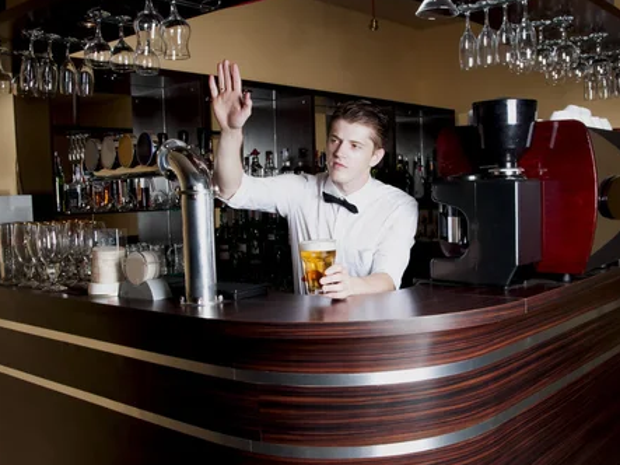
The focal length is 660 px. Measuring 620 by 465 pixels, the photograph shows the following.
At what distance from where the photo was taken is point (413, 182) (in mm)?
5744

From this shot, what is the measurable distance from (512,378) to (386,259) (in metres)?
0.66

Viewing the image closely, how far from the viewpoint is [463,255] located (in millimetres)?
2112

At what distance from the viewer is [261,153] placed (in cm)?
443

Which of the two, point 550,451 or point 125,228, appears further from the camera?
point 125,228

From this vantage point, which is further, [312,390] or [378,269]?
[378,269]

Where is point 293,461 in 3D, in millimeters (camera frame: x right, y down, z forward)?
(-43, 595, 1734)

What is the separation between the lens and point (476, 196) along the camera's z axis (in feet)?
6.74

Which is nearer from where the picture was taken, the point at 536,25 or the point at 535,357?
the point at 535,357

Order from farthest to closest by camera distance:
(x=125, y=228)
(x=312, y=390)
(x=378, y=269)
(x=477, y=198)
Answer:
(x=125, y=228), (x=378, y=269), (x=477, y=198), (x=312, y=390)

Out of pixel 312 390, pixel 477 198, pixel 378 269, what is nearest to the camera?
pixel 312 390

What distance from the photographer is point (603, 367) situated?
2.59 m

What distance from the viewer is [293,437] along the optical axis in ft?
5.68

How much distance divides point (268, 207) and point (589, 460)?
1605 mm

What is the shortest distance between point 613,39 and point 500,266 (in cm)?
190

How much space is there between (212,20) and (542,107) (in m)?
2.78

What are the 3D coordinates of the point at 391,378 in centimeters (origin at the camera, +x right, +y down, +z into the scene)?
(21, 38, 171)

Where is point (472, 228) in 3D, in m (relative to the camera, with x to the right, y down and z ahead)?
(0.51, -0.01, 2.08)

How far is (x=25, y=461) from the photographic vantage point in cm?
269

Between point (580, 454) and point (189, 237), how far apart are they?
63.8 inches

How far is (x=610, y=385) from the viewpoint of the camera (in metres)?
2.66

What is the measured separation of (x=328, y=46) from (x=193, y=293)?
3.63 metres

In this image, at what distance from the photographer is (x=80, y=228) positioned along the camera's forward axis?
2.68 m
